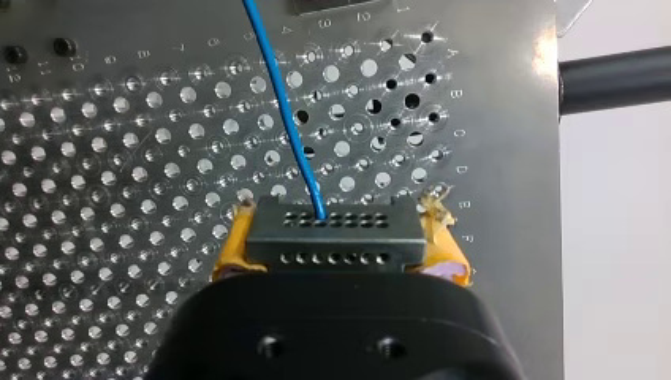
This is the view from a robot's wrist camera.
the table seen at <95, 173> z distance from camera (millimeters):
305
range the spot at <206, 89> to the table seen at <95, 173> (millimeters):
93
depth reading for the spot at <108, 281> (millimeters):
326
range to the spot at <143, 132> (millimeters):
294
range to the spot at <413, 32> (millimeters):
262
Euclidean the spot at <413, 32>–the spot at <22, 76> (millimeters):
236
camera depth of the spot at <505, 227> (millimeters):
287
